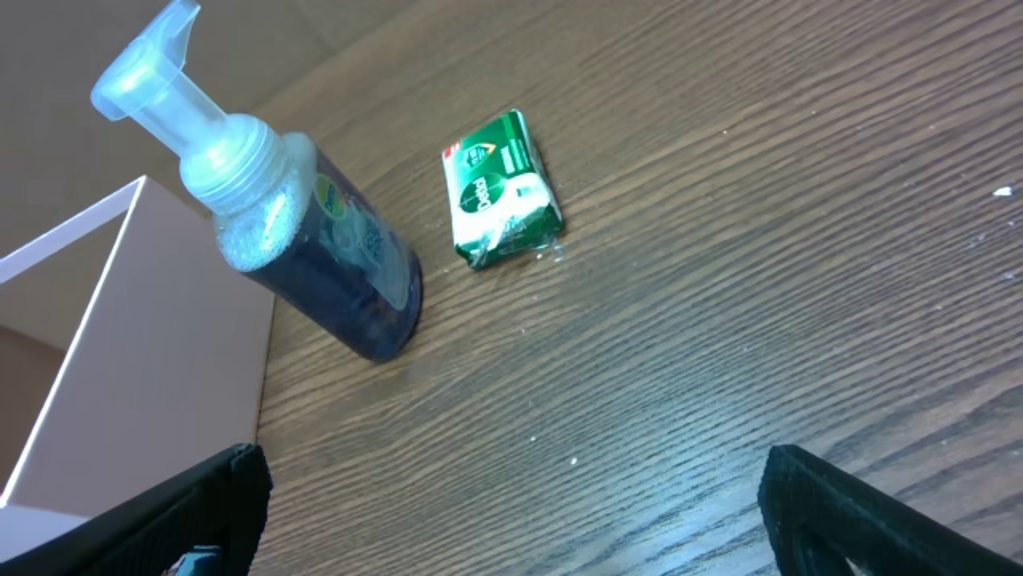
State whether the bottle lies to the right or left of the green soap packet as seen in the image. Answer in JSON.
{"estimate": "left"}
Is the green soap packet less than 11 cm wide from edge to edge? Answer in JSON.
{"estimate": true}
